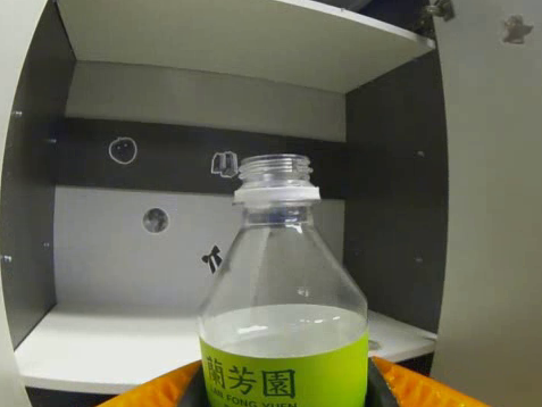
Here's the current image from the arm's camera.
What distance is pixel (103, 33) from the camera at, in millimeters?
420 mm.
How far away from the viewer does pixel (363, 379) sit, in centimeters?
It's roughly 10.6 cm from the lens.
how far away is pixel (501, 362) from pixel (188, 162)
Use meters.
About 0.540 m.
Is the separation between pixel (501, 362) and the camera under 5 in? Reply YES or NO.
NO
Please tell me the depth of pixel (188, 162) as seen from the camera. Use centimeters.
The depth is 57.0 cm.
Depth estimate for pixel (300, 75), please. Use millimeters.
Close to 591 mm.
